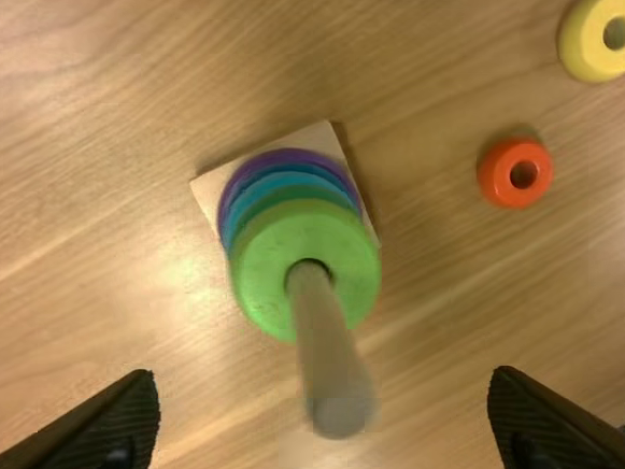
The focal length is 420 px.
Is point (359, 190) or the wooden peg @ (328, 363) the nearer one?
wooden peg @ (328, 363)
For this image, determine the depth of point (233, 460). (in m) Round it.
0.30
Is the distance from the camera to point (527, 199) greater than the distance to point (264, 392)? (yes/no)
no
